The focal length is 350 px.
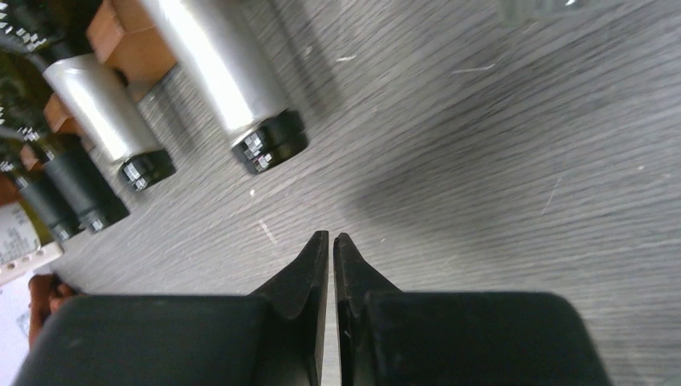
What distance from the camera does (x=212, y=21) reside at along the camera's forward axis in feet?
0.360

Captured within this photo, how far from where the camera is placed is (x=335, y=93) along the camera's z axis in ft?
0.463

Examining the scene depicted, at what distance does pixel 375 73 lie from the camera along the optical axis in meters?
0.129

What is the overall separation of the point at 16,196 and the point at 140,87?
25.3 centimetres

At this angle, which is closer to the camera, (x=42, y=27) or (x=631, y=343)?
(x=631, y=343)

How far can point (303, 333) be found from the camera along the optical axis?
0.065 metres

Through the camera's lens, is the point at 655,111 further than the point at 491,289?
No

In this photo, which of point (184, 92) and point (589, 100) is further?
point (184, 92)

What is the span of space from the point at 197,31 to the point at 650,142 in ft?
0.446

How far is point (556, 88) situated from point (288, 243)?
14.4cm

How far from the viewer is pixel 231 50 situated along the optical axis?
0.368 feet

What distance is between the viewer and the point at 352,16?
125 mm

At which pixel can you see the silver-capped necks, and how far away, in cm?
[216, 72], 11.4 cm

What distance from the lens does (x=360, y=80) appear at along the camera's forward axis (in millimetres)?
133

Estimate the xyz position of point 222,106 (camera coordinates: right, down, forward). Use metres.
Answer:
(-0.039, -0.031, 0.119)

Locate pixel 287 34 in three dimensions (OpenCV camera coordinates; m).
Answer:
(-0.020, -0.067, 0.143)

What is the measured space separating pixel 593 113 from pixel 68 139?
0.944 ft

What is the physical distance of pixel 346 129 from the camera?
0.145 m
